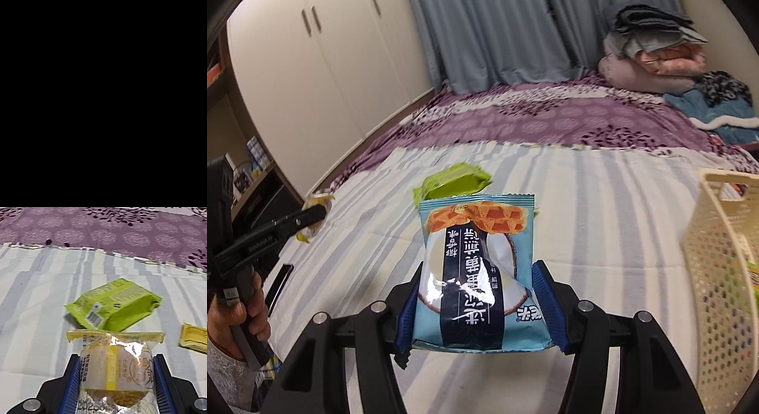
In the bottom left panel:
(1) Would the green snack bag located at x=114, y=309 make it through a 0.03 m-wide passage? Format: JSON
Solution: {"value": false}
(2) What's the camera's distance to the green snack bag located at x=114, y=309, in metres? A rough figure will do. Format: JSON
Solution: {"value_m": 0.33}
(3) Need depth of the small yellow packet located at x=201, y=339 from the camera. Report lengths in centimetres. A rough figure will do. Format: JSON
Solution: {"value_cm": 34}
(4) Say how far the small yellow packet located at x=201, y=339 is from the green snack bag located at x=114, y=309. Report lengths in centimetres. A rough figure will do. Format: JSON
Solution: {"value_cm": 14}
